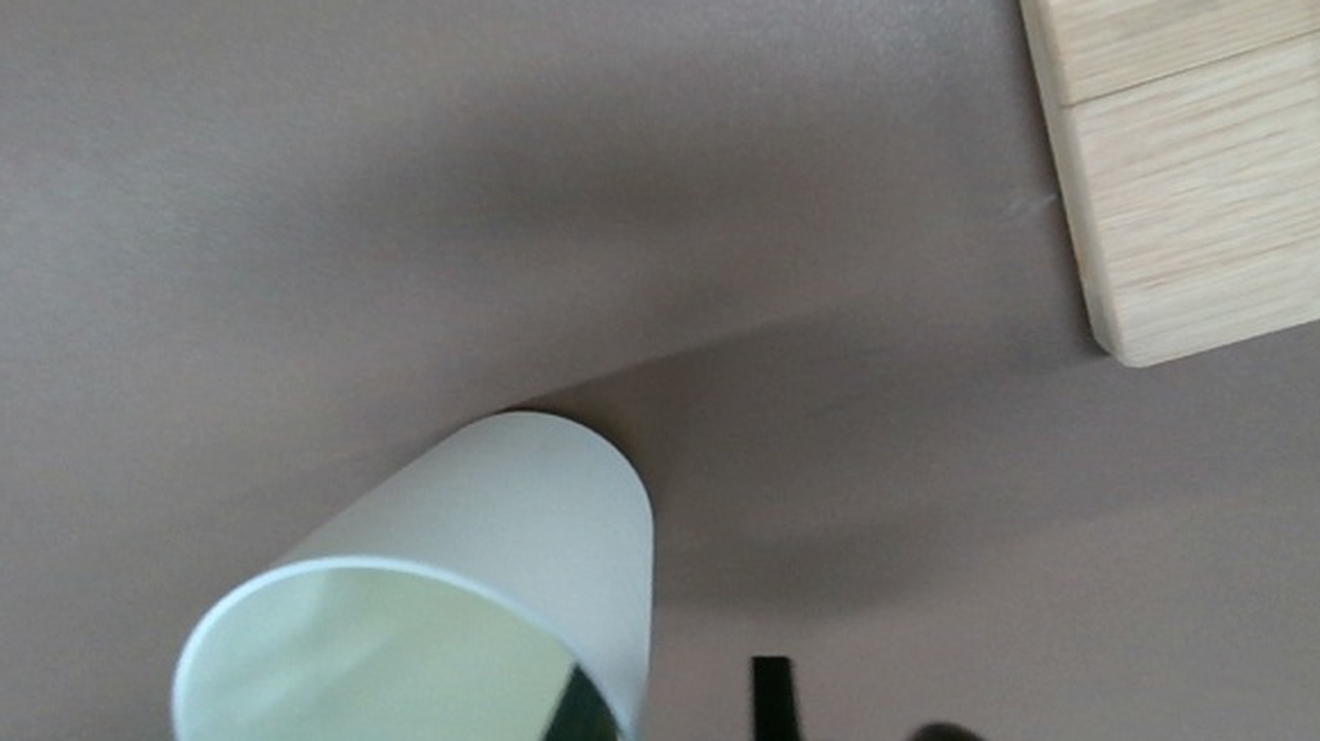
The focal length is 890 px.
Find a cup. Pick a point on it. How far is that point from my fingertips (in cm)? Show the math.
Where the fingertips would meet: at (676, 703), depth ≈ 16.4 cm
Cup: at (406, 650), depth ≈ 19.3 cm
Forward = object depth - fingertip depth = 19.3 - 16.4 = 2.9 cm
Right of the fingertips ≈ -6.1 cm
Down from the fingertips ≈ -0.1 cm
Total distance = √(forward² + right² + down²) = √(2.9² + (-6.1)² + (-0.1)²) = 6.8 cm
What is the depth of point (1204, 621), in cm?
21.5
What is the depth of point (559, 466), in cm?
18.0
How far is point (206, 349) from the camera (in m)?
0.205
